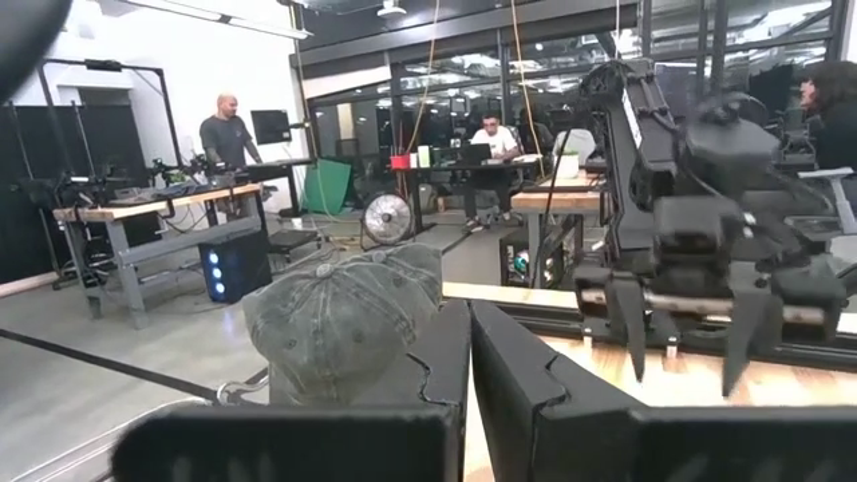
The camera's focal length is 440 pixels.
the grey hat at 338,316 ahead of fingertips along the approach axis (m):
0.24
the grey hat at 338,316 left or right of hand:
left
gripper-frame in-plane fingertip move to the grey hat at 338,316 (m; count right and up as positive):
[-0.09, -0.14]
